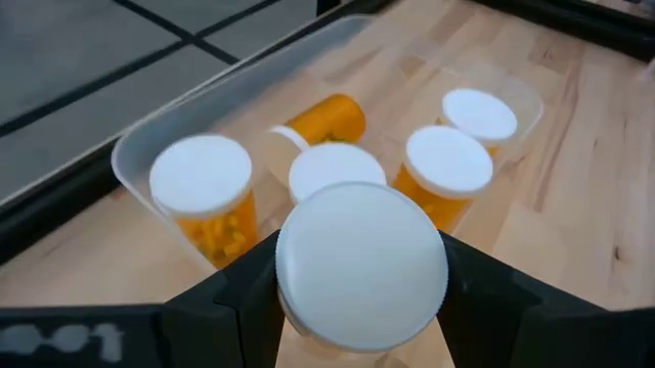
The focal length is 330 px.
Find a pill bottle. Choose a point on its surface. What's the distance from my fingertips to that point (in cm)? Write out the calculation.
Where the fingertips would meet: pixel (360, 245), depth ≈ 11.0 cm
Pill bottle: pixel (360, 268), depth ≈ 8.0 cm
Forward = object depth − fingertip depth = 8.0 − 11.0 = -3.0 cm
Right of the fingertips ≈ -0.3 cm
Down from the fingertips ≈ 0.0 cm
Straight-line distance = √(forward² + right² + down²) = √((-3.0)² + (-0.3)² + 0.0²) = 3.0 cm
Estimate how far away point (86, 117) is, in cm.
130.1
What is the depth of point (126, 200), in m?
0.213
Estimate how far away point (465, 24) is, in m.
0.424
